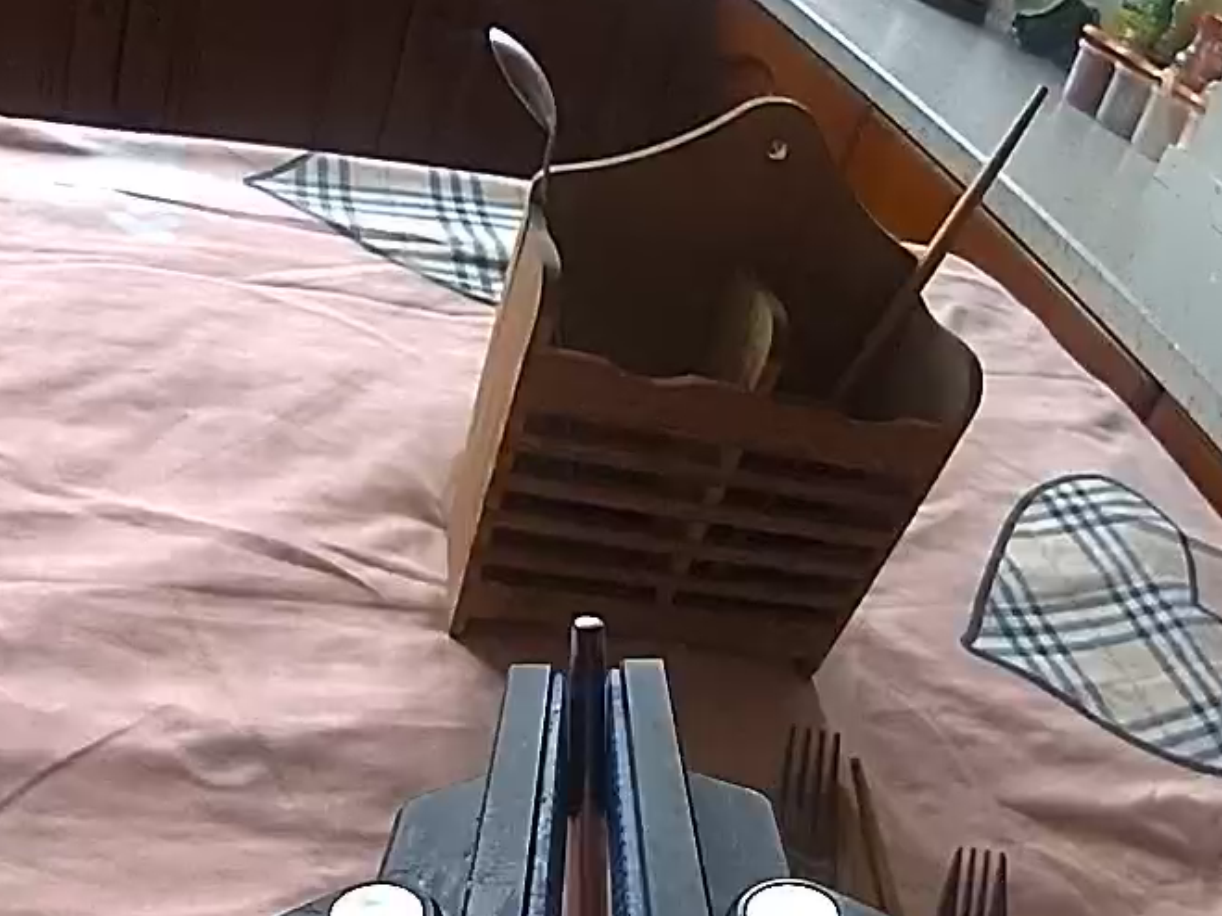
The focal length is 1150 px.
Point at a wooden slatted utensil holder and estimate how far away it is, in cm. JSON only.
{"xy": [631, 486], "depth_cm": 35.3}
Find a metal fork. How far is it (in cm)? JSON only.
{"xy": [972, 905], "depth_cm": 32.8}
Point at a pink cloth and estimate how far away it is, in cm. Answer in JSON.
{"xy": [188, 672], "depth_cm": 32.8}
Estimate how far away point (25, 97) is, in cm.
128.8
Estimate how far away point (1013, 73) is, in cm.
126.0
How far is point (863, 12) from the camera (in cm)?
126.7
